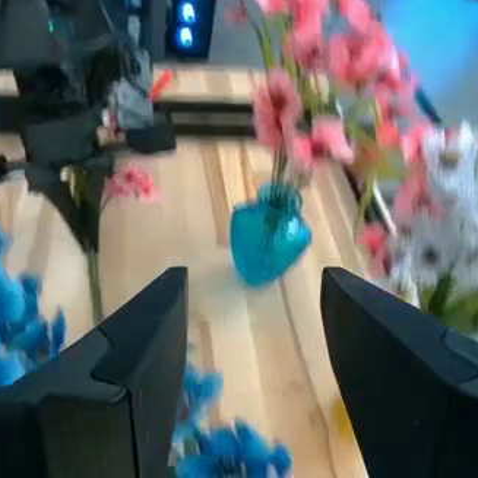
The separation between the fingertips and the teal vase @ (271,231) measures 383 millimeters.
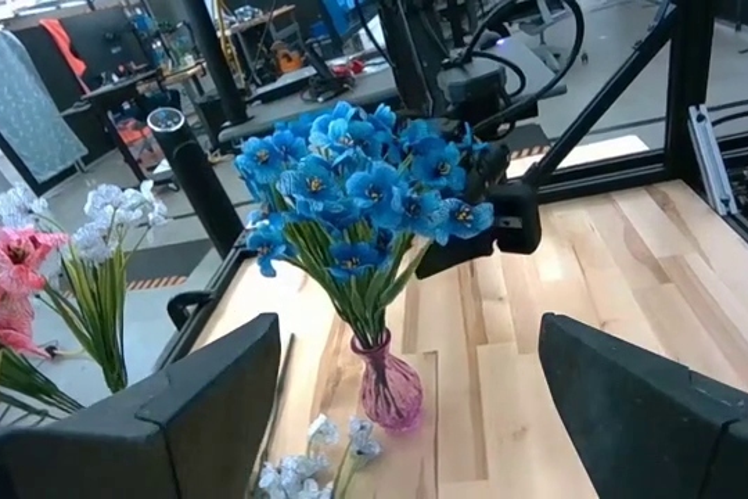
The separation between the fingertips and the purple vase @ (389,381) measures 317 millimeters.
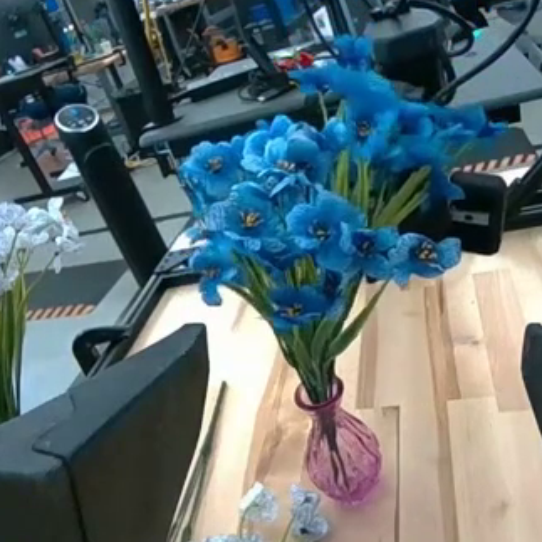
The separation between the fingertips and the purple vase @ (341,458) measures 332 millimeters.
